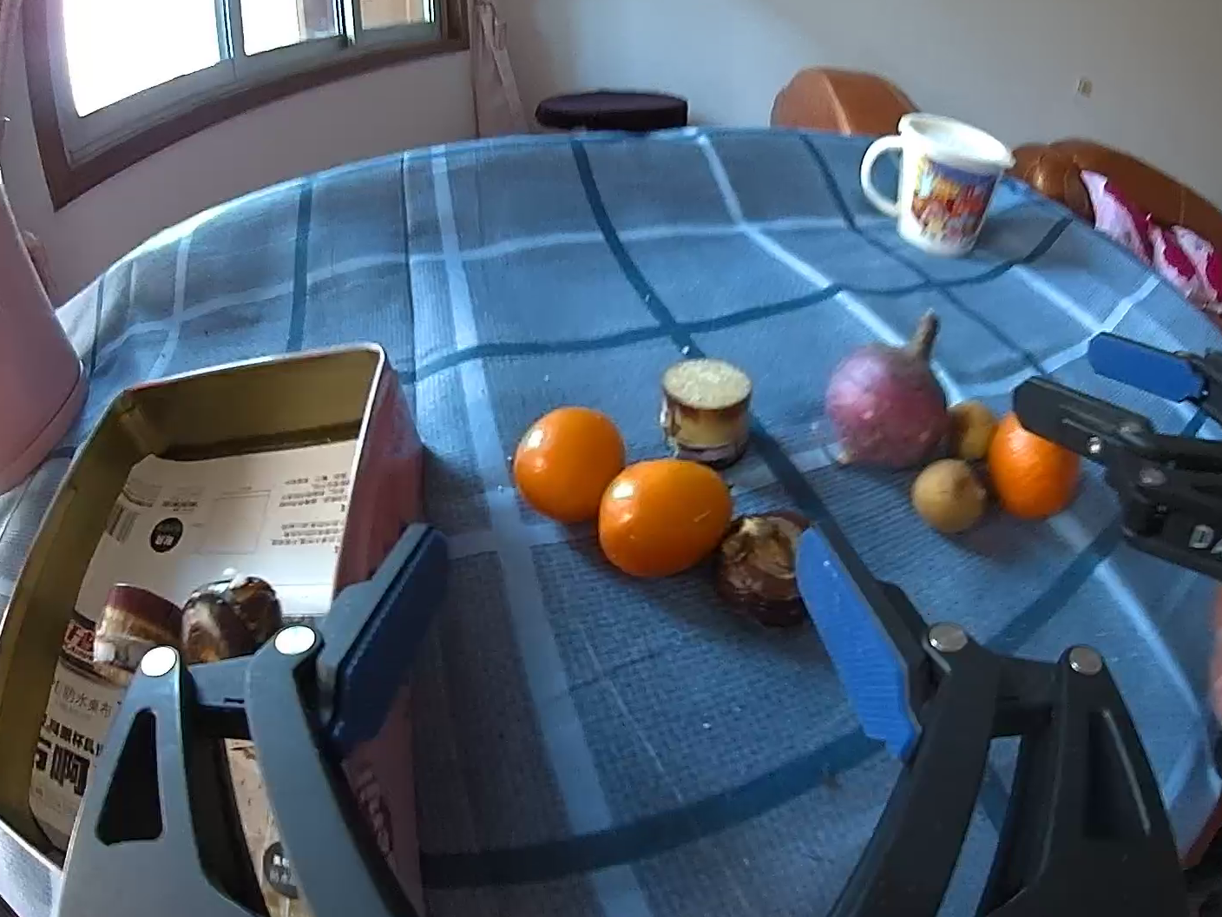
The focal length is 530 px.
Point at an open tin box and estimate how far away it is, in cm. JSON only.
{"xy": [377, 456], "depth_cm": 14.4}
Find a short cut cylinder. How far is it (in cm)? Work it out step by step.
Pixel: (706, 412)
Edges: (662, 407), (747, 418)
Size in pixels = sqrt((747 - 662)**2 + (418 - 407)**2) = 86 px
Physical size ~ 3.1 cm
Distance = focal length * physical size / size in pixels = 530 * 3.1 / 86 = 19.1 cm
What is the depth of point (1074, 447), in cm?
11.6
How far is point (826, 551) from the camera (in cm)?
9.6
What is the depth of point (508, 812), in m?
0.099
